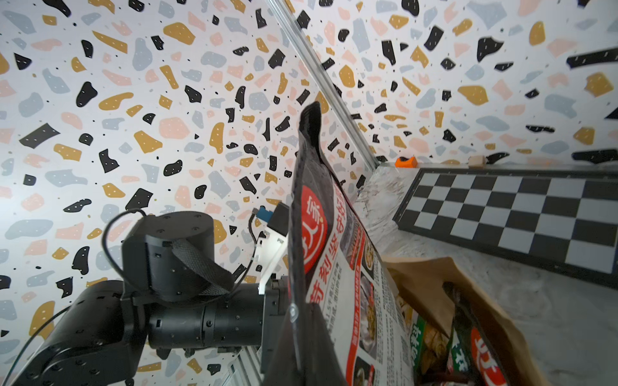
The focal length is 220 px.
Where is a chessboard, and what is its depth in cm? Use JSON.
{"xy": [539, 219], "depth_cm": 37.8}
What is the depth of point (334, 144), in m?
0.763
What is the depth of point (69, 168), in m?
0.435
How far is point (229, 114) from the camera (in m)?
0.582
